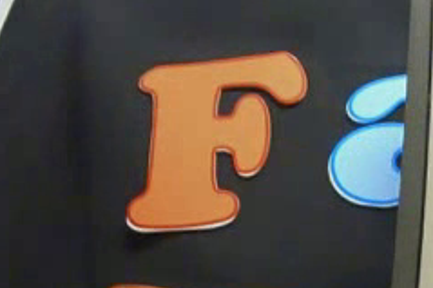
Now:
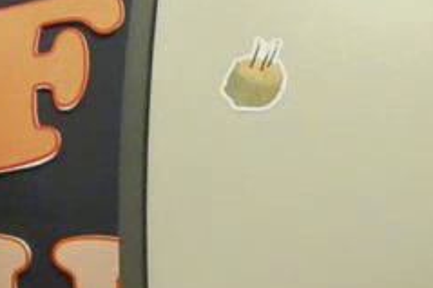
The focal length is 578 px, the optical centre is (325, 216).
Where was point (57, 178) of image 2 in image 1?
[232, 242]
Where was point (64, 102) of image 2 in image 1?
[244, 168]
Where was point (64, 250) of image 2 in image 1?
out of view
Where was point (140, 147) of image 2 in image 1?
[413, 249]
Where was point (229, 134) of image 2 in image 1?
out of view
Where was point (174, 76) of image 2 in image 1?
out of view
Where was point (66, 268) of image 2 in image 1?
out of view
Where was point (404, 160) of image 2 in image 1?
out of view
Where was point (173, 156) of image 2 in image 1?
out of view
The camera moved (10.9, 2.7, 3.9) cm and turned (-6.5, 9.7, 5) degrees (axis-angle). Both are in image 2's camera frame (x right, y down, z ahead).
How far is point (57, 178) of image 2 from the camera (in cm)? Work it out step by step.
Match in image 1: (232, 242)
Lens distortion: too large to triangulate
Depth by eye ≈ 76.6 cm
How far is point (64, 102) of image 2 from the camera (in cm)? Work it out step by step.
Match in image 1: (244, 168)
Lens distortion: too large to triangulate
Depth by eye ≈ 77.0 cm
